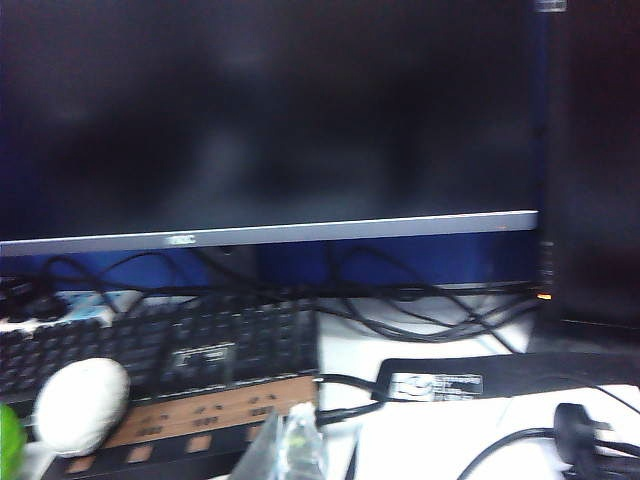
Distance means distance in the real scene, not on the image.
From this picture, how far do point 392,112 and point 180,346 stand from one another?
11.50 inches

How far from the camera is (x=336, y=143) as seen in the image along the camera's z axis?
37.6 centimetres

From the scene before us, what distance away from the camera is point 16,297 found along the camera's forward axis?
1.815 ft

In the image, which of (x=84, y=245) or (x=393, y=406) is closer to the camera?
(x=393, y=406)

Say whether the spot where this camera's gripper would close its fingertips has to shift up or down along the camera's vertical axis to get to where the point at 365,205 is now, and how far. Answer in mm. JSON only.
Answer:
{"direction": "up", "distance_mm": 66}

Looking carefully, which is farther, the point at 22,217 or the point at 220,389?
the point at 22,217

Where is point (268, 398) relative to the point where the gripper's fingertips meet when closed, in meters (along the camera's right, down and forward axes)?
(-0.035, 0.086, 0.257)

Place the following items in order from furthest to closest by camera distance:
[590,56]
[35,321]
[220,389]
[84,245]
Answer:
[35,321]
[84,245]
[220,389]
[590,56]

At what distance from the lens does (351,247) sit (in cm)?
56.8

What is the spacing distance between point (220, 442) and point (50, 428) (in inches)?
4.59

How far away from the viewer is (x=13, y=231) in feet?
1.489

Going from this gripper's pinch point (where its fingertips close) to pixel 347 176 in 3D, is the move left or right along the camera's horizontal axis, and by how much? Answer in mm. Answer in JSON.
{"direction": "right", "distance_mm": 27}

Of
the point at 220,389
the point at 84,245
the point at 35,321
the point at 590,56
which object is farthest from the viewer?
the point at 35,321

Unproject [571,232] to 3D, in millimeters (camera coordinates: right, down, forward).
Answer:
(205, -5, 382)

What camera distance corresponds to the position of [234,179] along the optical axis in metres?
0.400

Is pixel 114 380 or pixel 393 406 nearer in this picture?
pixel 114 380

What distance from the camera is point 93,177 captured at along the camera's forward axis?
1.378 ft

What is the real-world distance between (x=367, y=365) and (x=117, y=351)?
0.784 feet

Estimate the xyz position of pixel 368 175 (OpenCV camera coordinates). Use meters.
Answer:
(0.036, -0.053, 0.382)

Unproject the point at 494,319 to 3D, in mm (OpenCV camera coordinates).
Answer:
(180, 86, 486)

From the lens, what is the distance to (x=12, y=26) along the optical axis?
0.381 m

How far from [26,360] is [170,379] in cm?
16.4

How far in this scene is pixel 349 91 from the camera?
361 mm

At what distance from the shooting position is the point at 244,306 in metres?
0.480

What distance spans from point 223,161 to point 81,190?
0.472 feet

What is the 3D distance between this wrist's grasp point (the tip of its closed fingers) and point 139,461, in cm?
27.1

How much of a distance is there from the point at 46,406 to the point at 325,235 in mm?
244
